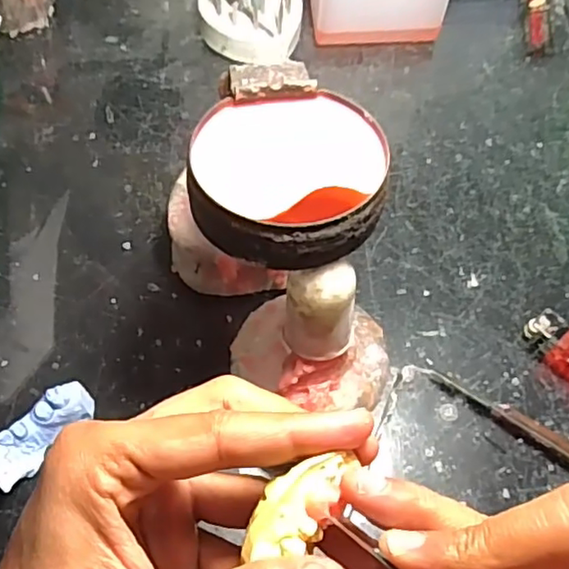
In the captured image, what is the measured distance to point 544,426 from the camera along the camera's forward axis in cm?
33.0

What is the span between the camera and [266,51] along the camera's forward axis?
0.455 metres

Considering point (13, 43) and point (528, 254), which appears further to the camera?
point (13, 43)

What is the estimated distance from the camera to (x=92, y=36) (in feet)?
1.582

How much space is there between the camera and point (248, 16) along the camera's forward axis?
454mm

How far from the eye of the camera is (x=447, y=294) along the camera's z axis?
1.229 feet

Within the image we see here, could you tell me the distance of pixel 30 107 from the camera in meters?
0.439

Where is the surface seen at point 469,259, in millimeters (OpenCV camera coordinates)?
(110, -10, 387)

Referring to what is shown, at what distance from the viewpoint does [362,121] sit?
0.823ft

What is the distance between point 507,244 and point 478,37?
0.178m

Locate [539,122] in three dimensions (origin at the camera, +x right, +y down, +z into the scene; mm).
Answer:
(169, -101, 451)

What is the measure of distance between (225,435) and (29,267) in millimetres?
248

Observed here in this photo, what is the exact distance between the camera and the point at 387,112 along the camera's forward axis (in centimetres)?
45.0

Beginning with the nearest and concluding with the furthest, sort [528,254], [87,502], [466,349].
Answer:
[87,502]
[466,349]
[528,254]

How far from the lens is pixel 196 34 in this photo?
1.581 feet

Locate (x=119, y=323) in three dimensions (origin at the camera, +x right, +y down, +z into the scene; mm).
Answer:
(-97, 26, 352)

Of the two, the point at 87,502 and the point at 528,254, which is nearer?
the point at 87,502

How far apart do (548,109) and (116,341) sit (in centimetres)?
33.0

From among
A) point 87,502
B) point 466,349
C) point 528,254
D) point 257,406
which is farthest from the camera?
point 528,254

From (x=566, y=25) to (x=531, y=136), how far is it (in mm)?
112

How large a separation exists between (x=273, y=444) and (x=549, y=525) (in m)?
0.075

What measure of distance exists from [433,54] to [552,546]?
40.8 cm
